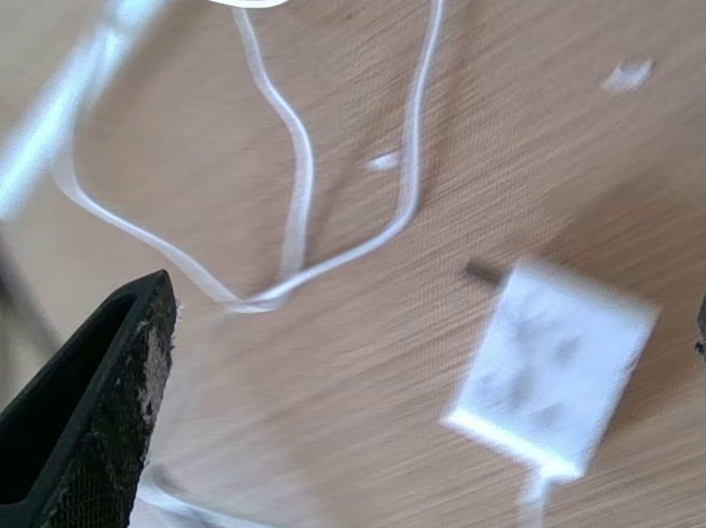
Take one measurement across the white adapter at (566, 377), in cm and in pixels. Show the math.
Physical size ≈ 4.2 cm
Edges: (482, 339), (618, 400)
Apparent size = sqrt((618 - 482)^2 + (400 - 339)^2) = 149 px
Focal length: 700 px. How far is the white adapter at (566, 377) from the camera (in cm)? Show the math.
Distance from the camera = focal length * physical size / apparent size = 700 * 4.2 / 149 = 19.7 cm
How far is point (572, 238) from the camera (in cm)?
24.5
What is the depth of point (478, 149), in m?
0.254
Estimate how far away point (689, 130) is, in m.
0.229
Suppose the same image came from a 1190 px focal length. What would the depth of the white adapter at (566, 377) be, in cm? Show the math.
Distance from the camera = focal length * physical size / apparent size = 1190 * 4.2 / 149 = 33.5 cm
